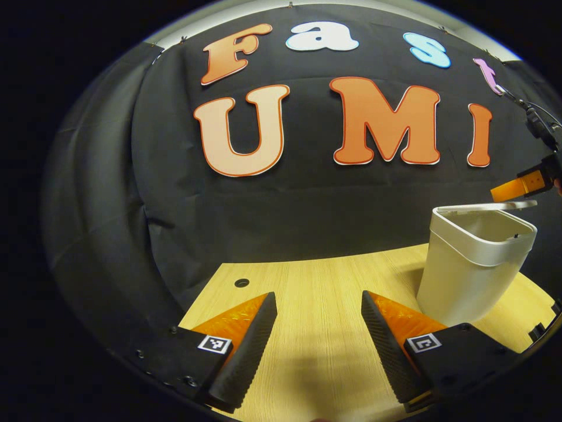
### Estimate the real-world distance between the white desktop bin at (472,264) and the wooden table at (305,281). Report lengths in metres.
0.471

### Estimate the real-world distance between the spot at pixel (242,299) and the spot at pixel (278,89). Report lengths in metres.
0.691

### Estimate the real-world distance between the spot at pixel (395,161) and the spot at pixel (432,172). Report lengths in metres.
0.147

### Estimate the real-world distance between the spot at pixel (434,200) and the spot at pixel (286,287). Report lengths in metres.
0.593

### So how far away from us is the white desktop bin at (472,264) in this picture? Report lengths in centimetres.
16.0

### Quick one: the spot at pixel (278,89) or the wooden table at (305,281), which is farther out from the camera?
wooden table at (305,281)

